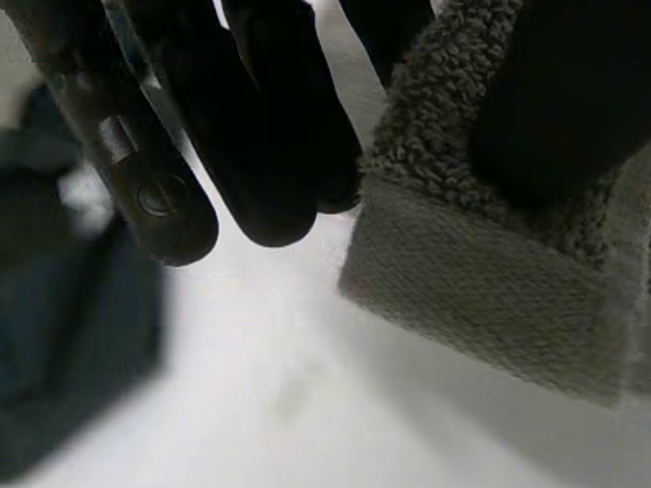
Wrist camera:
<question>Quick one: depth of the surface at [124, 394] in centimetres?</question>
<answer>33.6</answer>
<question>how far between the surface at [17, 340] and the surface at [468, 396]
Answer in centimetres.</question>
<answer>26.6</answer>
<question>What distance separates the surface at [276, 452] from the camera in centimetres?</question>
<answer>26.9</answer>
